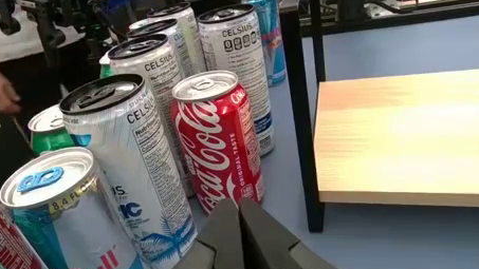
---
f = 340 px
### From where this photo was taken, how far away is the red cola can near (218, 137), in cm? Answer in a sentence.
The depth is 26.4 cm.

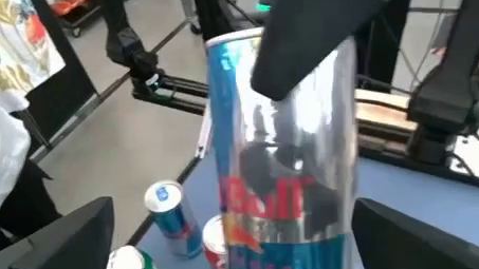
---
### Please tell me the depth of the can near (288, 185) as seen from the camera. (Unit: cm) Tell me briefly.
Roughly 11.9 cm from the viewpoint.

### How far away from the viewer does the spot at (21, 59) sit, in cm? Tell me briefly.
Around 165.7 cm.

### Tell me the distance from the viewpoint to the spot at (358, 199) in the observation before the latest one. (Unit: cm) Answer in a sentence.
It's 25.9 cm away.

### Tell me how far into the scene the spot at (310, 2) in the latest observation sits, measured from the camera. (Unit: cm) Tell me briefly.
Somewhere near 10.3 cm.

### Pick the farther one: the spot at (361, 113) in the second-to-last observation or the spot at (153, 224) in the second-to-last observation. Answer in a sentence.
The spot at (361, 113) in the second-to-last observation is the more distant one.

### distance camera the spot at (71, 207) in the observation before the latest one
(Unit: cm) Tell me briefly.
16.7 cm.

